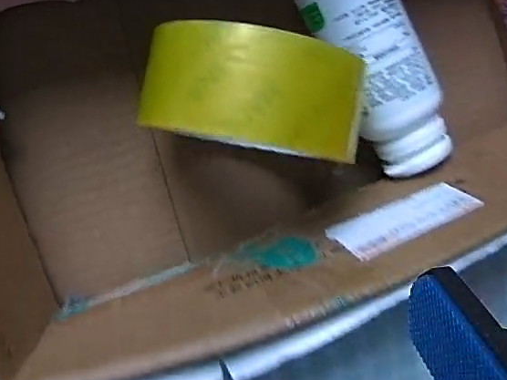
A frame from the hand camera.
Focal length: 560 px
With sorted(objs, key=lambda o: -o.x), would the white bottle at 354,10 appear before or after a detection at the image's centre column?
A. after
B. before

B

Is pulling the white bottle at 354,10 to the left in the photo a way to move it away from the yellow tape roll at 217,80?
A. yes
B. no

B

